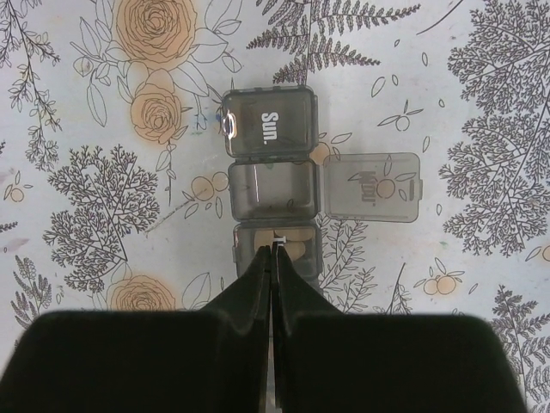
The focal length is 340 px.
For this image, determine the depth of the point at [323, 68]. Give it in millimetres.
Roughly 156 millimetres
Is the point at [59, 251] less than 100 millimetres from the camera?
Nope
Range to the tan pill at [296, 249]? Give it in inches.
Roughly 6.1 inches
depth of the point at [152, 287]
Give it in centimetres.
Roughly 18.6 centimetres
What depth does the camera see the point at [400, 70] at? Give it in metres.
Roughly 0.154 metres
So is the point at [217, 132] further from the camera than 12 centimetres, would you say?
Yep
